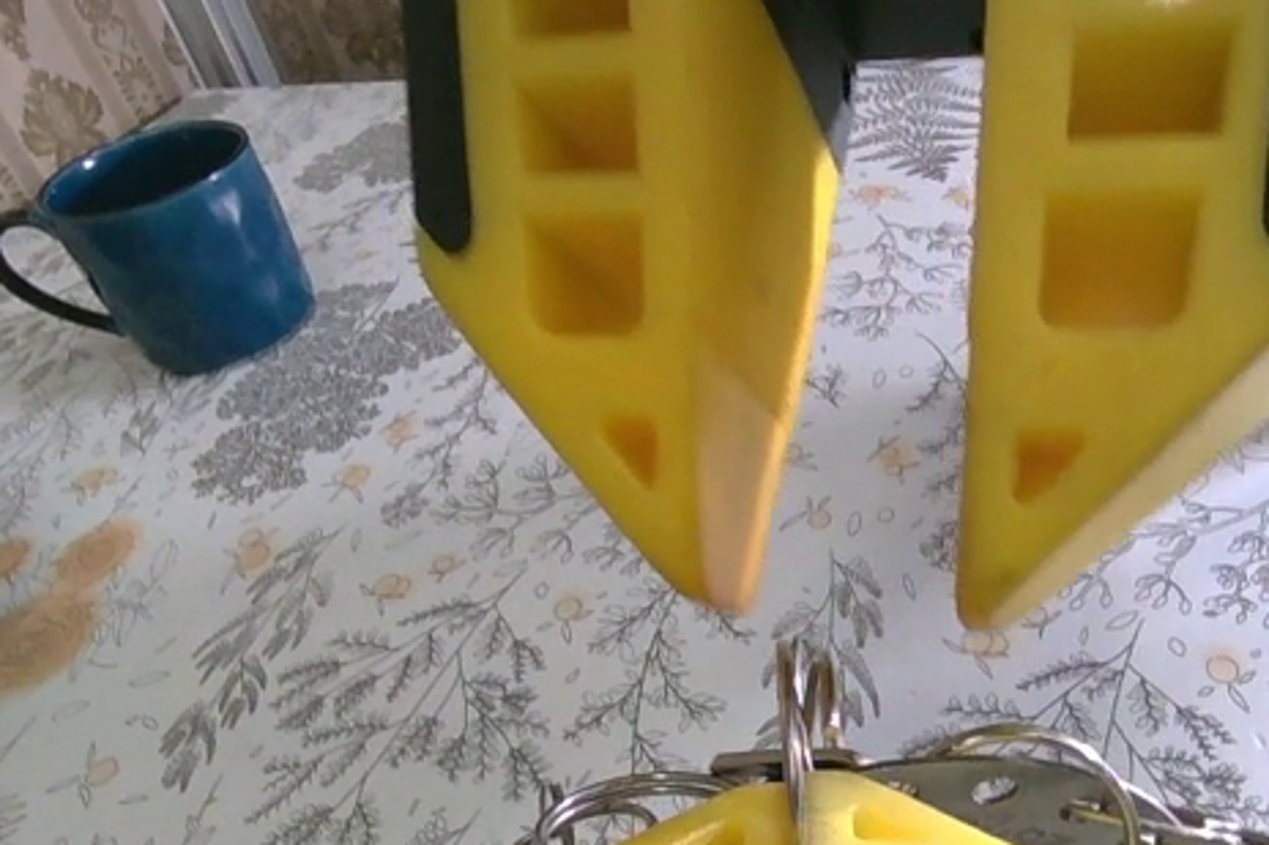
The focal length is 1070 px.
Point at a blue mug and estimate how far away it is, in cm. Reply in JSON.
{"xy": [165, 211], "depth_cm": 43.0}
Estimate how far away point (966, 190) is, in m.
0.523
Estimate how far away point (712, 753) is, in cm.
30.3
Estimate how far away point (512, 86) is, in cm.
8.6
